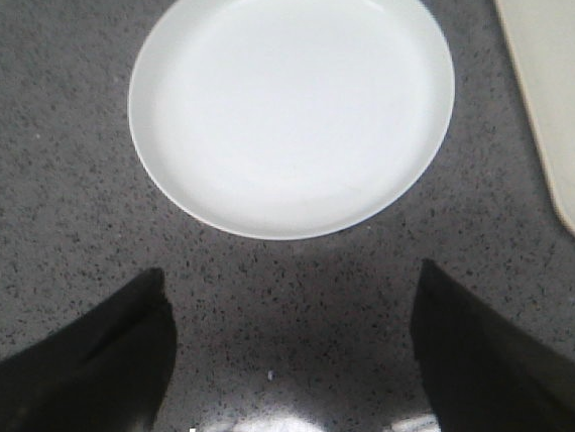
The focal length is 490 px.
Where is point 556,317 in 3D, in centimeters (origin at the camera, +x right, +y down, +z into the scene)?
(13.0, 4.9, 24.2)

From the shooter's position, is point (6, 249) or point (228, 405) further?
point (6, 249)

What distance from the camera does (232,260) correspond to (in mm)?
274

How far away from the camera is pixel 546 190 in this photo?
26.0cm

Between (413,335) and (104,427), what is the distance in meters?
0.066

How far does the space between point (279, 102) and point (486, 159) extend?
123 mm

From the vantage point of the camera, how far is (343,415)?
0.243 meters

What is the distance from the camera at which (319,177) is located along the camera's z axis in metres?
0.278

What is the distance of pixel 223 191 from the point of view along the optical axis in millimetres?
282

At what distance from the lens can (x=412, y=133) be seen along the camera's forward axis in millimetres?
274

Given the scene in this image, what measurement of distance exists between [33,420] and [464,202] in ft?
0.787

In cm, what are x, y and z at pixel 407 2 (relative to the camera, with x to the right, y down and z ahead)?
(7.1, -12.6, 28.6)

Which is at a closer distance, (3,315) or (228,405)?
(228,405)

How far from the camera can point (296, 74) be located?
0.301 metres

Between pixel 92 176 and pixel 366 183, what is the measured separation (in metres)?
0.164

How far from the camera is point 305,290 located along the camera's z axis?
263mm

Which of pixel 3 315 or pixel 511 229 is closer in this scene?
pixel 511 229

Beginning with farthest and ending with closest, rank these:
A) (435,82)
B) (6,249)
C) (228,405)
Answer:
(6,249)
(435,82)
(228,405)

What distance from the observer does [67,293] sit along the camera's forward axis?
0.921ft

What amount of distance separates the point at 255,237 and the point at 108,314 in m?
0.165

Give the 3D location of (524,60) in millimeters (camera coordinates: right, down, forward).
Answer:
(136, -90, 281)

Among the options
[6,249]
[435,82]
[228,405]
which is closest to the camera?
[228,405]

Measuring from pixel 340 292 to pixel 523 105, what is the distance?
0.484ft
